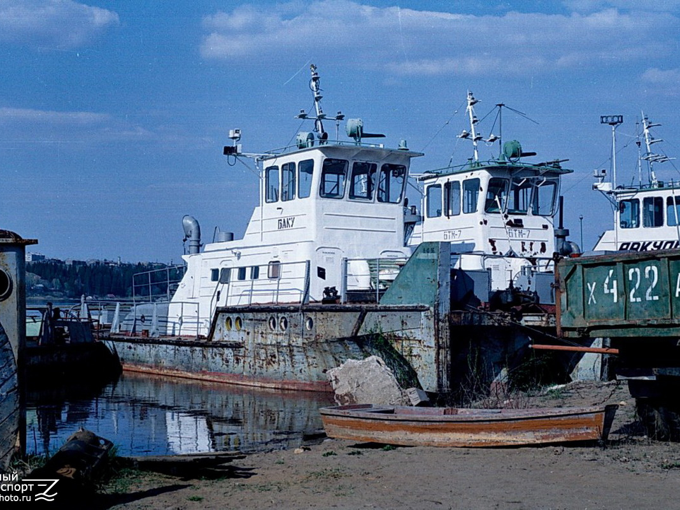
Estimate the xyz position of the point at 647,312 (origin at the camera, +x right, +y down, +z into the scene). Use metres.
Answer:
(3.29, 0.61, 9.04)

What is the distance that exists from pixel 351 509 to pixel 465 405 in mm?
7577

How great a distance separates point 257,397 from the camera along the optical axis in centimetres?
1715

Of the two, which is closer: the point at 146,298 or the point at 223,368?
the point at 223,368

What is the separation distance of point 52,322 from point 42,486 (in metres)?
17.8

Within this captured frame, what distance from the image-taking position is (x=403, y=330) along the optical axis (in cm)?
1500

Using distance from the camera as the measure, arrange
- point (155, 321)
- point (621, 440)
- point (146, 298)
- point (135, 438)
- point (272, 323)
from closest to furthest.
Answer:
1. point (621, 440)
2. point (135, 438)
3. point (272, 323)
4. point (155, 321)
5. point (146, 298)

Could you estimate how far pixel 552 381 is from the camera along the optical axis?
16535mm

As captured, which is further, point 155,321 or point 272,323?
point 155,321

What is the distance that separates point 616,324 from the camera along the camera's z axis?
30.5 feet

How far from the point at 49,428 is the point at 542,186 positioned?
12.1 m

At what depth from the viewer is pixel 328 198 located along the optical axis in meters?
18.6

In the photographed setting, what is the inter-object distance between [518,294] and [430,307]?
1936 mm

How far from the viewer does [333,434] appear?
10798 millimetres

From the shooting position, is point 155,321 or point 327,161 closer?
point 327,161

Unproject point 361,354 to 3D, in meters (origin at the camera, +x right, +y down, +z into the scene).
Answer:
(0.40, 1.85, 15.71)

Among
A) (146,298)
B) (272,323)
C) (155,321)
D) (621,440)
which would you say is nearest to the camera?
(621,440)

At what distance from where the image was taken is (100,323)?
90.8 ft

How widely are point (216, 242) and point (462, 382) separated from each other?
29.8 ft

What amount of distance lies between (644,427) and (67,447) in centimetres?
666

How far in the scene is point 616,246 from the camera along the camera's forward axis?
82.2 ft

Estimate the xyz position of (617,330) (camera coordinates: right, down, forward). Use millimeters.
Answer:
(3078, 834, 9386)

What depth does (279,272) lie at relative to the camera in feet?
62.0
